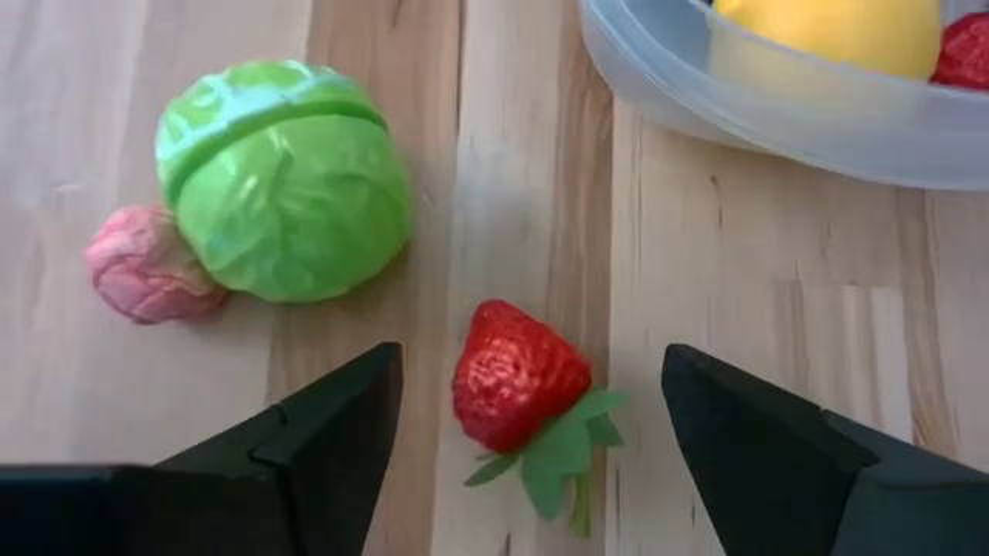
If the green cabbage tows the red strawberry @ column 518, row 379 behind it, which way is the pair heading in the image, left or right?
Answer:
Left
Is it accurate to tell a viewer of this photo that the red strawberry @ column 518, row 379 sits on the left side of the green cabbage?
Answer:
No
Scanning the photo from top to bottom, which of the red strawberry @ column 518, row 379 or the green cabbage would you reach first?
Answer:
The green cabbage
